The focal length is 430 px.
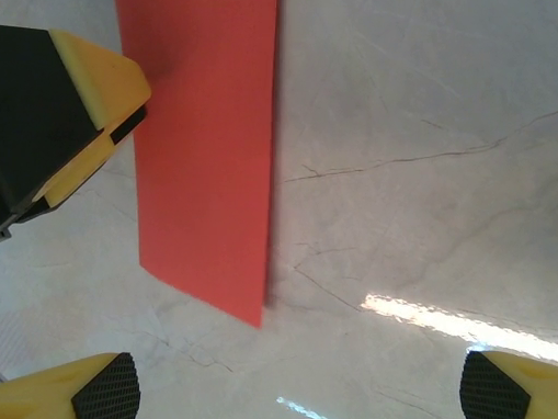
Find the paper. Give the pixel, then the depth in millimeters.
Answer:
[204,133], 186 millimeters

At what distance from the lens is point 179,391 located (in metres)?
0.247

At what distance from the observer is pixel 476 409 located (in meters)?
0.085

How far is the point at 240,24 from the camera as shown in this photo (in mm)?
160

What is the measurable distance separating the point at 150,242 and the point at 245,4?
0.132 metres

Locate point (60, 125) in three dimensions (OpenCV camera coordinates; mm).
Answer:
(-70, -27, 139)

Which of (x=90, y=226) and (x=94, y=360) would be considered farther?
(x=90, y=226)

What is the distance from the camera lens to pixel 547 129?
105 millimetres

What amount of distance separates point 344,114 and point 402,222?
0.130ft

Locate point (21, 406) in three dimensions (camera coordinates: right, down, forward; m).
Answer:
(-0.042, 0.032, 0.071)

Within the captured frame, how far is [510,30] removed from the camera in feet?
0.347

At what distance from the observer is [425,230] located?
0.132 m

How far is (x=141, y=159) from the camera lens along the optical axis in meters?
0.220

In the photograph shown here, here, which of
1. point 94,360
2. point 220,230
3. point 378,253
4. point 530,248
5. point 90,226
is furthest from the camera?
point 90,226

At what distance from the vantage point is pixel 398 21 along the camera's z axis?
0.123 m

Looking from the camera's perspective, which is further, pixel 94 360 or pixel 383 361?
pixel 383 361

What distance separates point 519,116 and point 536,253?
3.7cm

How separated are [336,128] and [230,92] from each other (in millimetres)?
50
